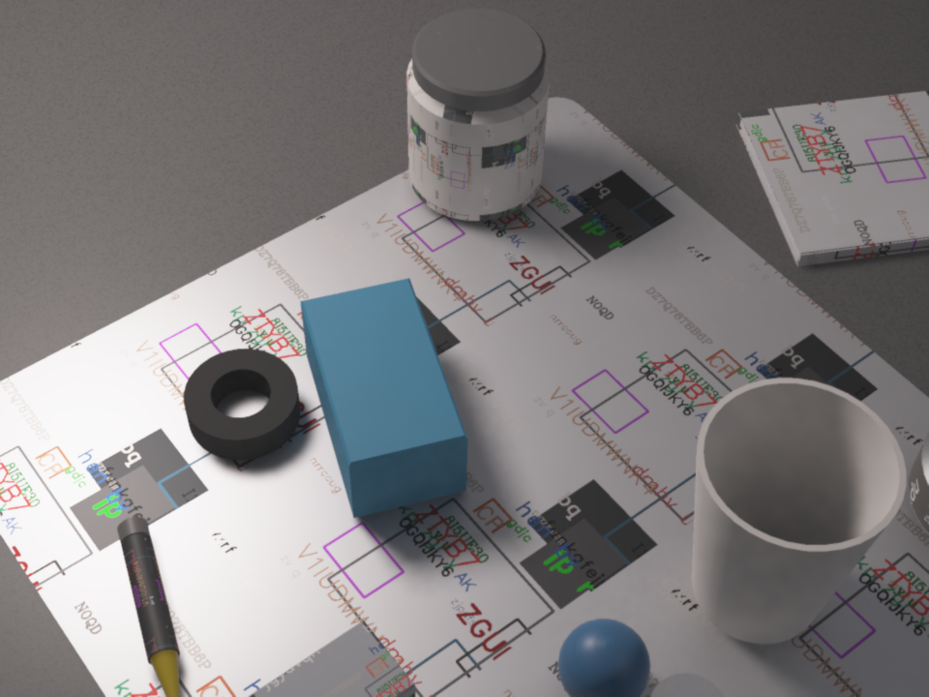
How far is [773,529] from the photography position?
717mm

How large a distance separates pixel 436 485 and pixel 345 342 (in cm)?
8.8

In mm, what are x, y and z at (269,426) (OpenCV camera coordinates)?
(-102, 41, 740)

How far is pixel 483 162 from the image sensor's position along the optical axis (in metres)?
0.814

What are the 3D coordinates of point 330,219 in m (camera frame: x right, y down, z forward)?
(-0.082, -0.079, 0.859)

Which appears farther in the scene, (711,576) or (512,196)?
(512,196)

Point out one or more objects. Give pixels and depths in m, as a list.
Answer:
- ball (604, 660): 0.636 m
- jar (477, 113): 0.790 m

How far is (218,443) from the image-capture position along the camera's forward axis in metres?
0.740

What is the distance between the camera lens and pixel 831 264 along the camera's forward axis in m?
0.843

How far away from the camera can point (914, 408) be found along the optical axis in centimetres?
77.7

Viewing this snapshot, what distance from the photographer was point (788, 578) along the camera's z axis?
617mm

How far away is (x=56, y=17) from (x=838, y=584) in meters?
0.654

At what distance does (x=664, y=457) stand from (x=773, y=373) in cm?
8.8

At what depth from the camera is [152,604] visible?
679 millimetres

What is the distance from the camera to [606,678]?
634 mm

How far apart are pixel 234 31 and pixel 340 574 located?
0.432 metres

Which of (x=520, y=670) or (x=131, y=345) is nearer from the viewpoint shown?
(x=520, y=670)

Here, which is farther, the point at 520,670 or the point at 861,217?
the point at 861,217
